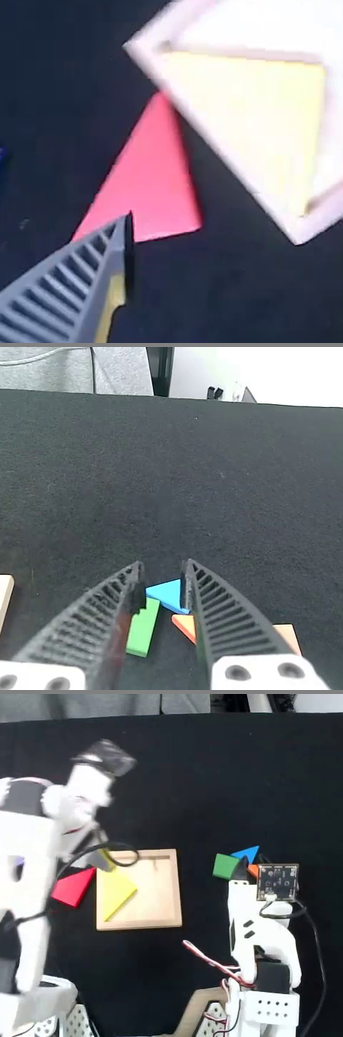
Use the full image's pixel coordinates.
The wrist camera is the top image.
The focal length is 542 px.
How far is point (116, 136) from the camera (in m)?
0.257
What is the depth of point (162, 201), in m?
0.257
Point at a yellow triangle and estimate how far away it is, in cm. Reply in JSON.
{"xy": [260, 113], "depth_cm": 23.9}
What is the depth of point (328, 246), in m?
0.256
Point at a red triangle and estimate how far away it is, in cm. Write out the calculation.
Location: (147, 185)
Opposite edges: (113, 164), (200, 213)
Apparent size = √((200 - 113)² + (213 - 164)²) = 100 px
Actual size ≈ 4.7 cm
Depth = focal length × actual size / apparent size = 542 × 4.7 / 100 = 25.5 cm
